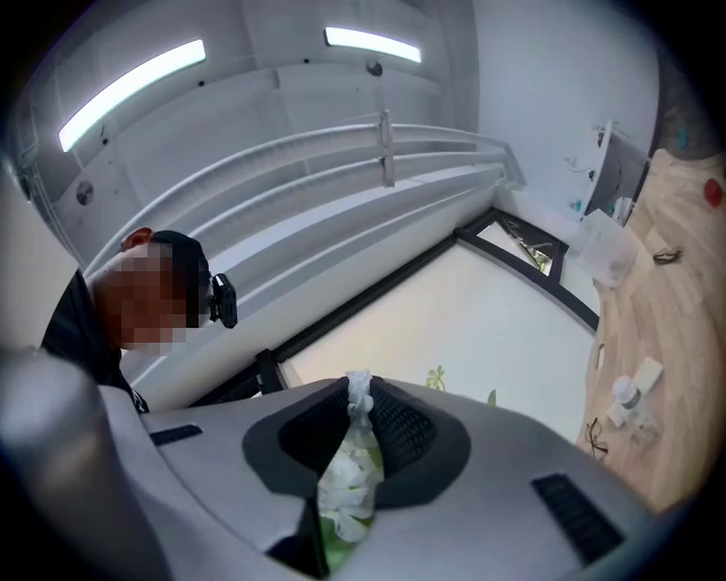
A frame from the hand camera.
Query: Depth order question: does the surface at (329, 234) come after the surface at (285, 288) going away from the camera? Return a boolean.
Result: True
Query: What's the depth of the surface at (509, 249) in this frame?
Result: About 132.4 cm.
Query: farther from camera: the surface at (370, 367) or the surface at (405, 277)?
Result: The surface at (405, 277).
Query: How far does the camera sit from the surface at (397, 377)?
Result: About 72.6 cm.
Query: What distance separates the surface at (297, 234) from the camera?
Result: About 79.4 cm.
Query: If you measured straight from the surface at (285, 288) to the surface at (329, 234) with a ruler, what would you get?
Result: About 39.7 cm.
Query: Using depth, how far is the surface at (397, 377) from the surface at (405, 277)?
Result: About 61.7 cm.
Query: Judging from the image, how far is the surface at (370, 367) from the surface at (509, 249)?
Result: About 167.2 cm.
